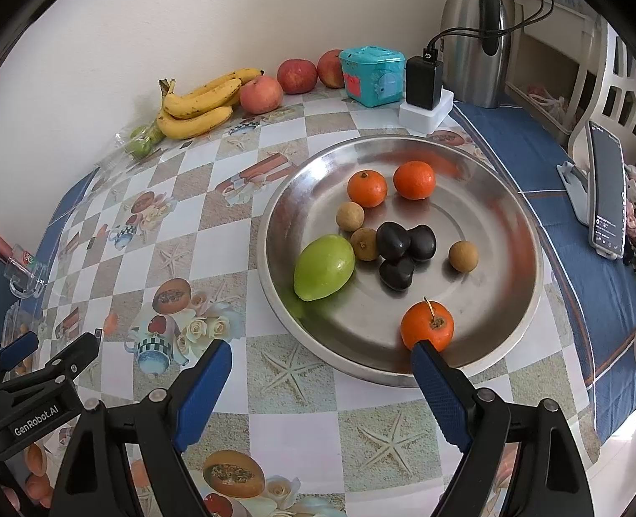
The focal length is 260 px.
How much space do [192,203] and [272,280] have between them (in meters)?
0.19

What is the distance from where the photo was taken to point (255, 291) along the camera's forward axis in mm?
216

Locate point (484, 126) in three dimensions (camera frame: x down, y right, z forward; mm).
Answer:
(-206, 252, 291)

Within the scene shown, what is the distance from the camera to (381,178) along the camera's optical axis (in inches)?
8.72

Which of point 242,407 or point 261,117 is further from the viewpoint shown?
point 261,117

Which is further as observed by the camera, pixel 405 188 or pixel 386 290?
pixel 405 188

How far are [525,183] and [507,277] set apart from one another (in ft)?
0.51

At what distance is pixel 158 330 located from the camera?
0.21 metres

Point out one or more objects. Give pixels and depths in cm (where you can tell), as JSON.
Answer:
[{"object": "stand", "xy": [574, 196]}, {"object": "round steel tray", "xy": [508, 304], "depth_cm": 15.7}, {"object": "white block", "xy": [422, 119], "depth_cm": 27.8}, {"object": "teal box", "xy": [373, 77], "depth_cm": 29.3}, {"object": "steel kettle", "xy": [475, 42]}, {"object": "green mango", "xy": [324, 267], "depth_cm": 18.1}]

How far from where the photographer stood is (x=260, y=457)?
5.63 inches

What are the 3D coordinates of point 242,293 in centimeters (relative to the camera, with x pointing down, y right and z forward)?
(3.0, -6.7, 21.7)

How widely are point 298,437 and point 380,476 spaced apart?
6.6cm

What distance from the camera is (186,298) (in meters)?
0.23

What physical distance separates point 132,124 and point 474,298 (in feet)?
2.47

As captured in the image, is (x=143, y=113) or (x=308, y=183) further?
(x=143, y=113)

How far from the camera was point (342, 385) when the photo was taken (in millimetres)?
165

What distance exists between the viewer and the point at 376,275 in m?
0.20

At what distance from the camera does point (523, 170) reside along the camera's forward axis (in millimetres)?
238
